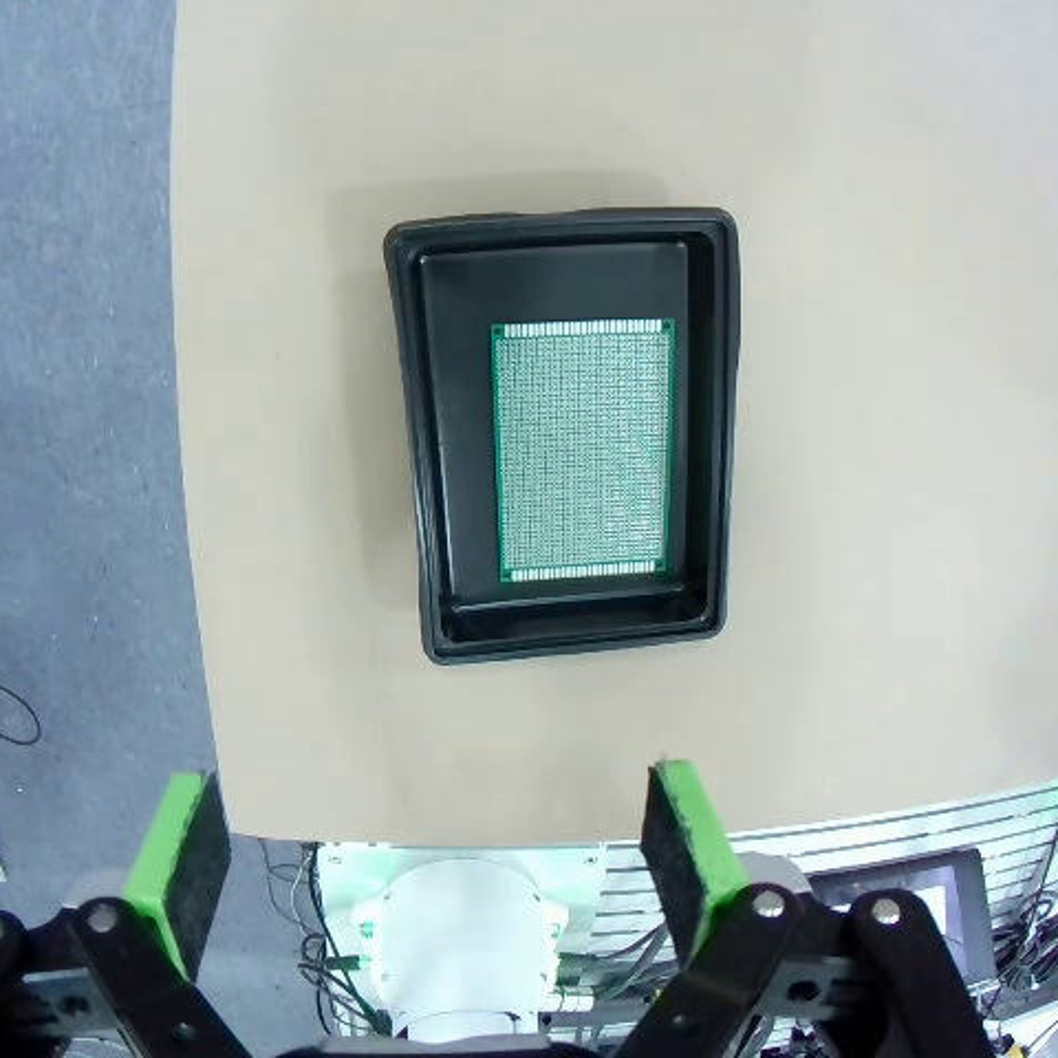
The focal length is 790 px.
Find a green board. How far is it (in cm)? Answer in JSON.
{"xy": [583, 386], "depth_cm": 33.7}
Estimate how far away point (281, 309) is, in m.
0.326
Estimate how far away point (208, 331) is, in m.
0.328
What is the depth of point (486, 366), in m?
0.333
